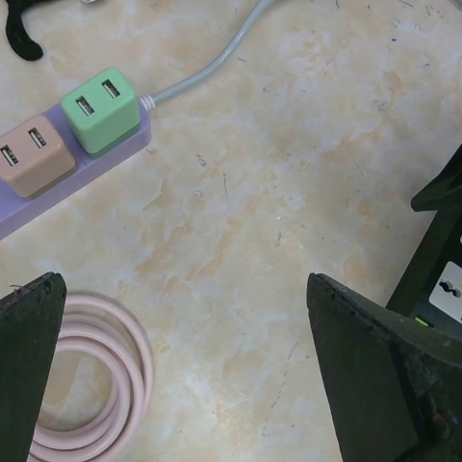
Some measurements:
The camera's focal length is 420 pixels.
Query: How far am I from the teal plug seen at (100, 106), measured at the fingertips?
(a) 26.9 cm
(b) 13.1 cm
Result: b
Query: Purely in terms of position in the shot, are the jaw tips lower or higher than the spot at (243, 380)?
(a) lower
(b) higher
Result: b
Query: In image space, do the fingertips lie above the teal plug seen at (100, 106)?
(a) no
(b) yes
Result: a
